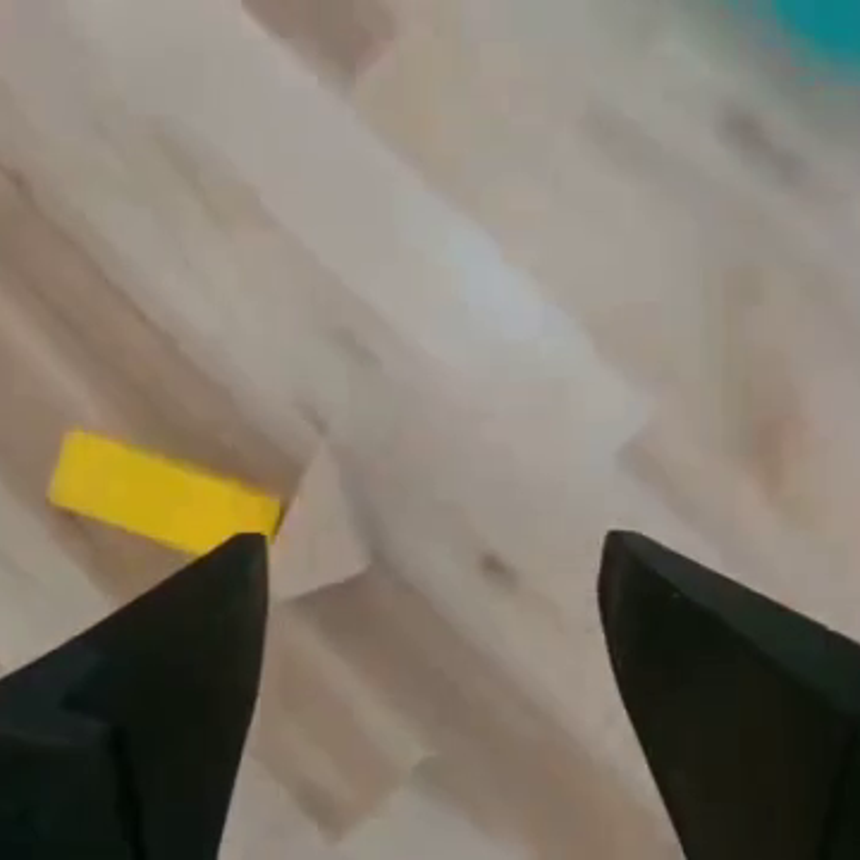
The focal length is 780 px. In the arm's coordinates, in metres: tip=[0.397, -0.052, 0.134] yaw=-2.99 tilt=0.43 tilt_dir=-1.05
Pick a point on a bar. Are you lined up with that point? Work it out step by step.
Bar: pixel (161, 490)
Going straight down, the gripper lands at: (470, 516)
Offset right in the image ≈ -0.093 m
Offset up in the image ≈ 0.007 m
Image right, in the arm's axes = (cos(yaw), sin(yaw)) = (cos(-2.99), sin(-2.99)) = (-0.989, -0.151)
Image up, in the arm's axes = (-sin(yaw), cos(yaw)) = (0.151, -0.989)
Move = offset right × image right + offset up × image up = -0.093 × (-0.989, -0.151) + 0.007 × (0.151, -0.989) = (0.093, 0.007) m
New position = tip + move = (0.397, -0.052) + (0.093, 0.007) = (0.490, -0.045) m
Distance to move = √(0.093² + 0.007²) = 0.093 m
Lined up (within 0.02 m)? 0.093 ≥ 0.02, so no
